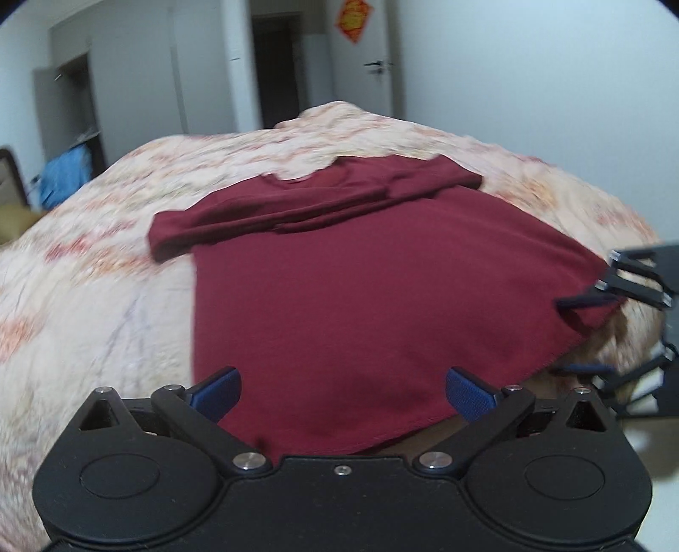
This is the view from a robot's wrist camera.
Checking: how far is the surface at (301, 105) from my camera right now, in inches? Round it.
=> Approx. 154 inches
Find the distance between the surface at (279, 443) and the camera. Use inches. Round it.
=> Approx. 6 inches
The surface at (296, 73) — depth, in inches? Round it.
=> Approx. 144 inches
